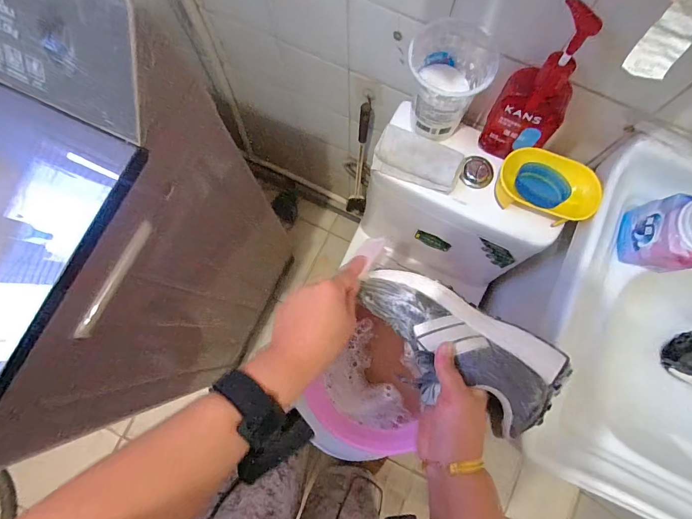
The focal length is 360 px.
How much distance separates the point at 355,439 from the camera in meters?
0.693

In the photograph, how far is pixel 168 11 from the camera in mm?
803

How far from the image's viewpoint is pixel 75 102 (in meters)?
0.373

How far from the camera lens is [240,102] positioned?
1048mm

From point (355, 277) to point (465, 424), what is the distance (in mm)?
189

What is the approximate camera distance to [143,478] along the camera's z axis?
250 mm

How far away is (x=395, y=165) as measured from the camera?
59.5 cm

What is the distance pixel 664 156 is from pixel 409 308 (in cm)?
46.9

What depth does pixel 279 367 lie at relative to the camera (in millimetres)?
315

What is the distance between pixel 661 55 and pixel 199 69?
0.984 m

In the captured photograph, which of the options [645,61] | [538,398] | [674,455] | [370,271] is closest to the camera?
[645,61]

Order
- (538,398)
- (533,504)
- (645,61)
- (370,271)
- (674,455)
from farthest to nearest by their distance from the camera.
1. (533,504)
2. (674,455)
3. (370,271)
4. (538,398)
5. (645,61)

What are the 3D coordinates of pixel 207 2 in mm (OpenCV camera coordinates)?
(-272, -508, 721)

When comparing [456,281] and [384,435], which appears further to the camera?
[456,281]

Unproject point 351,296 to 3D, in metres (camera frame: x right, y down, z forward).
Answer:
(0.006, 0.041, 0.398)

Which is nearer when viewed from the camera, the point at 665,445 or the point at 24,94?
the point at 24,94

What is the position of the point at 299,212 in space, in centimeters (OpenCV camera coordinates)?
(-17.2, -18.1, 137.5)

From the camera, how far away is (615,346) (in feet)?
2.167

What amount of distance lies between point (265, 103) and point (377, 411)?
844mm

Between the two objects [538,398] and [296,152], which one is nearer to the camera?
[538,398]

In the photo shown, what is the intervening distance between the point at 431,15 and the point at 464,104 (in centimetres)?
12.9

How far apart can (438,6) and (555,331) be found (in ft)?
1.575

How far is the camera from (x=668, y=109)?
1.548 ft
